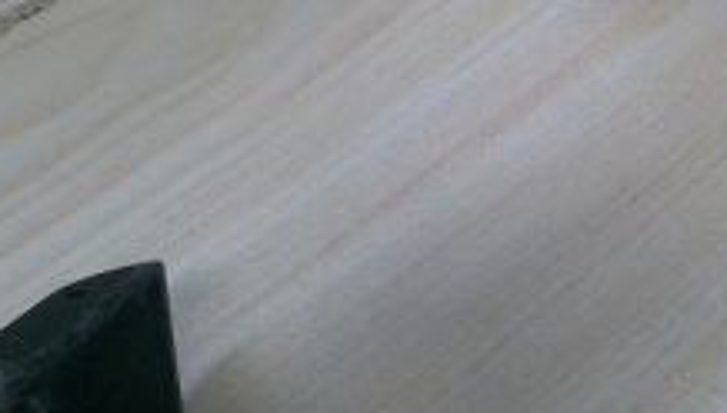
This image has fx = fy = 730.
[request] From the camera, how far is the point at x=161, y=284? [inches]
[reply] It's 3.3 inches away.
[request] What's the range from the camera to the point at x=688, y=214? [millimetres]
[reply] Maybe 105 millimetres.
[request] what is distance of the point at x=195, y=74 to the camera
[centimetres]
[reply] Roughly 13.0 centimetres from the viewpoint.
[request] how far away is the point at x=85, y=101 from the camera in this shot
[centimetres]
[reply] That's 13.0 centimetres.
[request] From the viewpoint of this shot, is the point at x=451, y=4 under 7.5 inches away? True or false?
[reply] True.
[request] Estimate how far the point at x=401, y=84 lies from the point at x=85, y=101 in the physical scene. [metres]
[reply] I get 0.053 metres.
